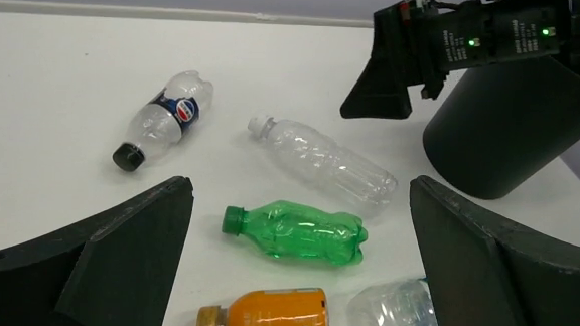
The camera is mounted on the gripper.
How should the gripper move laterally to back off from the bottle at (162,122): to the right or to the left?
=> right
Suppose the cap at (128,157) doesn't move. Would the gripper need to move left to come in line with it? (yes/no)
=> yes
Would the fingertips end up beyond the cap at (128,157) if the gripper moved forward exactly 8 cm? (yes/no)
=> no
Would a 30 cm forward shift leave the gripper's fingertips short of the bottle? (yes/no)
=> no
